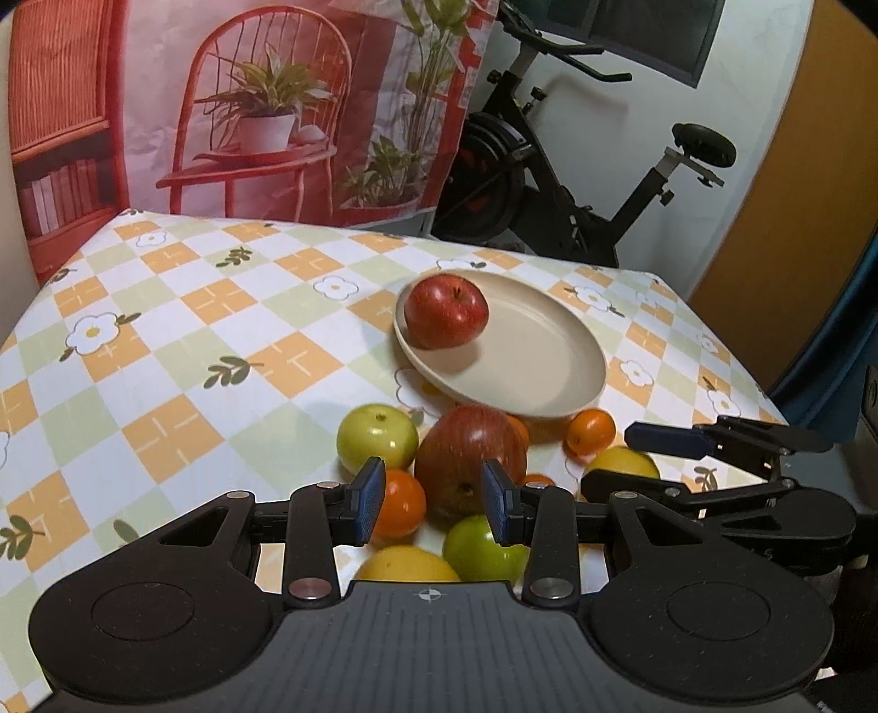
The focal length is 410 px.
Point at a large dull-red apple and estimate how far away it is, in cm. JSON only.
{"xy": [470, 456], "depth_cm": 20.7}
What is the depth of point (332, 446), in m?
0.261
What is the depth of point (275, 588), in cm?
18.2
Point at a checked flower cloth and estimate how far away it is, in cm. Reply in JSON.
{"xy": [192, 329], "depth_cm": 30.4}
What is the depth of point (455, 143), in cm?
122.4
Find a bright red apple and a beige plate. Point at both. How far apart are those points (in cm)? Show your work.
Bright red apple: at (446, 313), depth ~ 31.1 cm
Beige plate: at (549, 351), depth ~ 38.7 cm
Gap across the image ~ 10.6 cm
Depth gap = 38.7 - 31.1 = 7.6 cm
Total distance = sqrt(gap across the image**2 + depth gap**2) = sqrt(10.6**2 + 7.6**2) = 13.0 cm
